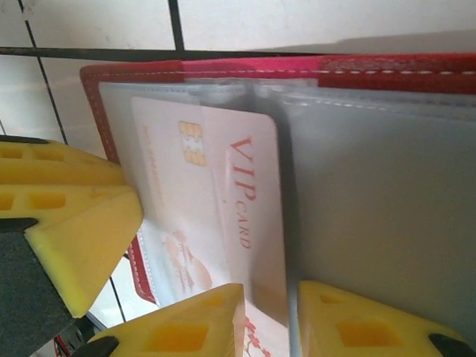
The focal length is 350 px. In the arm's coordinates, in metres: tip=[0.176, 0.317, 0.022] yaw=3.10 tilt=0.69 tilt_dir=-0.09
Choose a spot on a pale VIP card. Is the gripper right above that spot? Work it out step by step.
Pale VIP card: at (211, 158)
Going straight down, the gripper lands at: (274, 296)
Error right in the picture ≈ -0.020 m
Error up in the picture ≈ 0.036 m
Picture right, in the arm's axes = (cos(yaw), sin(yaw)) = (cos(3.10), sin(3.10)) = (-0.999, 0.042)
Picture up, in the arm's axes = (-sin(yaw), cos(yaw)) = (-0.042, -0.999)
Move = error right · picture right + error up · picture up = -0.020 · (-0.999, 0.042) + 0.036 · (-0.042, -0.999) = (0.018, -0.037) m
Target = tip + move = (0.176, 0.317) + (0.018, -0.037) = (0.194, 0.280) m
Distance to move = √(0.018² + (-0.037)²) = 0.041 m
Lined up (within 0.02 m)? 0.041 ≥ 0.02, so no
